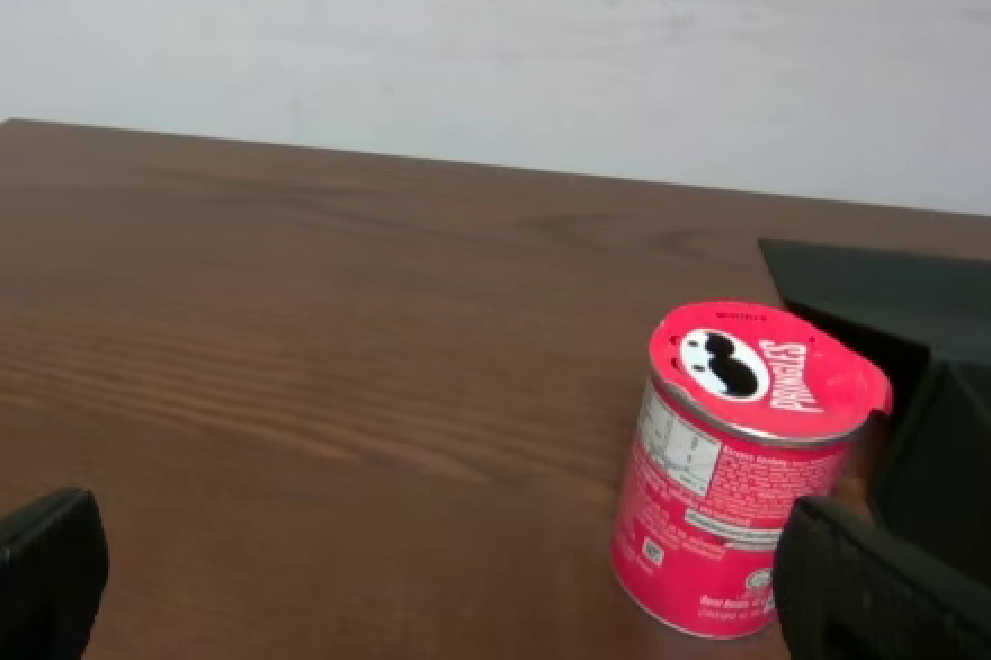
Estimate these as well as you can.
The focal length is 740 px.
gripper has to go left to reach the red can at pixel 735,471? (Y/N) N
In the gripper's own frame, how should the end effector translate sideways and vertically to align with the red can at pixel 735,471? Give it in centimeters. right by 9.3 / down by 8.2
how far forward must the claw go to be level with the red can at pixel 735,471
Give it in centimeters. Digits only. 10.4
